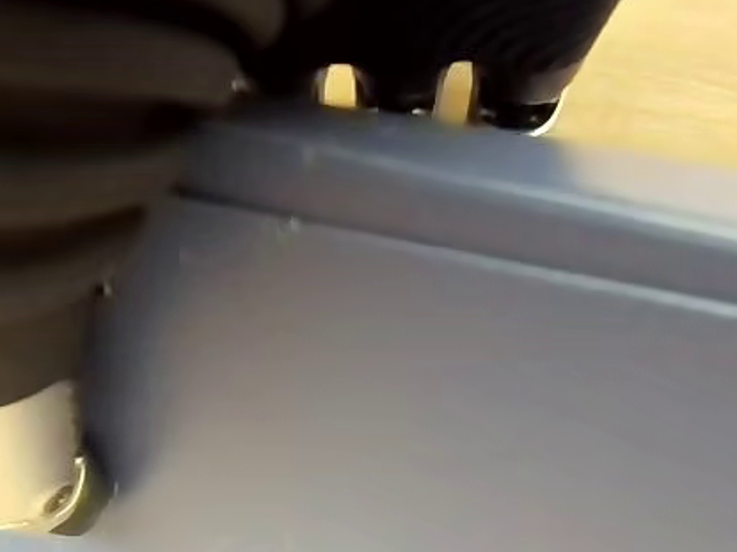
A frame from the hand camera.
[request] Estimate the camera's range to the surface at (219, 377). Measure in cm. Digits only.
[reply] 9.8
[request] whether the surface at (354, 426) is farther from the viewer than the surface at (13, 128)
Write 1 for yes and 0 for no.
[reply] 1
[request] Under 21 cm from the camera, the surface at (464, 247)? Write 1 for yes and 0 for no.
[reply] 1
[request] How far does the surface at (219, 78) lie from the point of view of this shot (cm)? Digits only.
[reply] 7.1
[request] Please give distance of the surface at (13, 128) from the surface at (354, 426). Measure in cm. Digits only.
[reply] 6.9
[request] Now find how far the surface at (299, 13) is from the surface at (464, 247). Measure in cm. Digits only.
[reply] 4.3
[request] How far does the camera sit from the surface at (299, 13) (cm)? Digits only.
[reply] 7.9
[request] For this image, determine the depth of the surface at (688, 405). Measure in cm. Digits only.
[reply] 9.8
